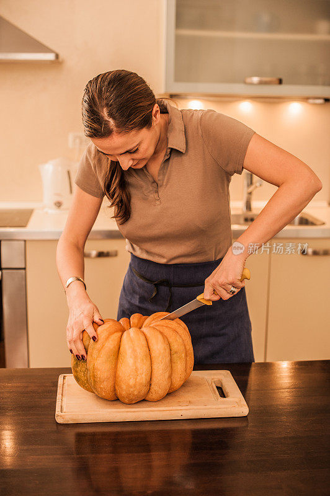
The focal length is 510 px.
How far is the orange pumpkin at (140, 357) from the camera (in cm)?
89.7
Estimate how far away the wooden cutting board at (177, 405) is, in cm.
92.0
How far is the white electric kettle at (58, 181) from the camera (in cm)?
248.4
